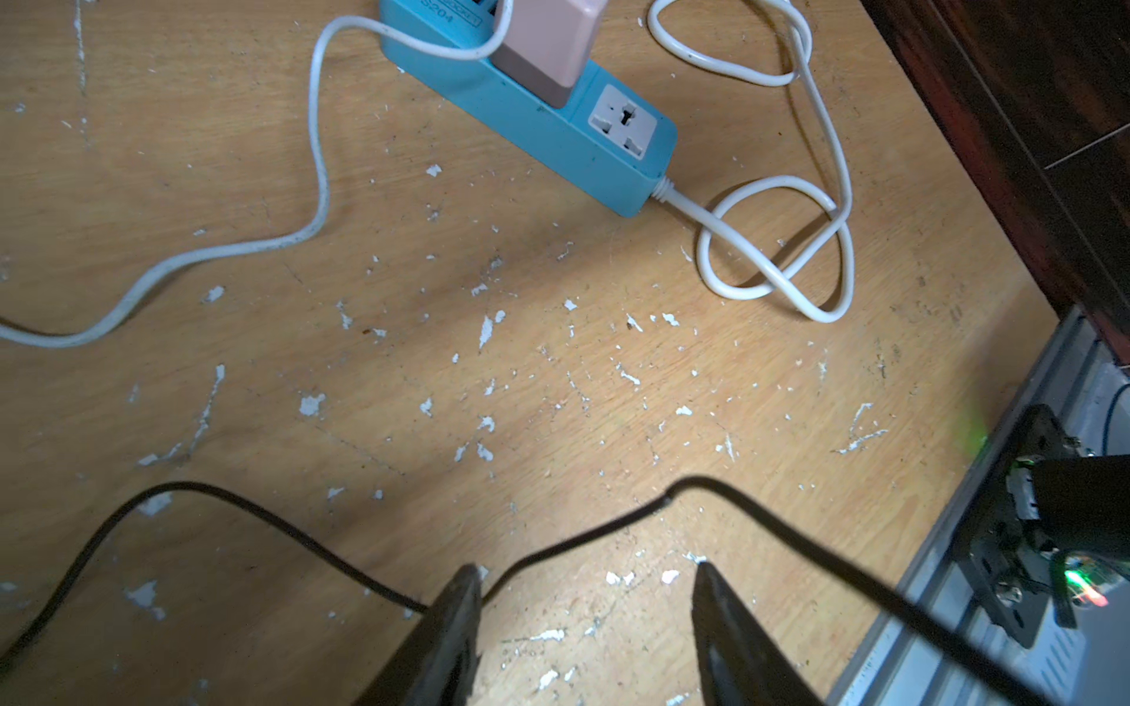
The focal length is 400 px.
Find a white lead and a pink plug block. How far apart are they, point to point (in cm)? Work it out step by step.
White lead: at (318, 153), depth ~ 16.7 cm
Pink plug block: at (545, 43), depth ~ 17.0 cm
Offset in the image plane ~ 10.6 cm
Depth offset = 17.0 - 16.7 = 0.3 cm
Distance = sqrt(offset in the image plane**2 + depth offset**2) = sqrt(10.6**2 + 0.3**2) = 10.6 cm
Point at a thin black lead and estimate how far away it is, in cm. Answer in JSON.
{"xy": [245, 505], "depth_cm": 13.5}
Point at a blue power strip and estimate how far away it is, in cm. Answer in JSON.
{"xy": [551, 122], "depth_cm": 19.9}
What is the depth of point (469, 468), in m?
0.17
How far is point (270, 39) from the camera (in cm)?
18.2
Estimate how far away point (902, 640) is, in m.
0.23
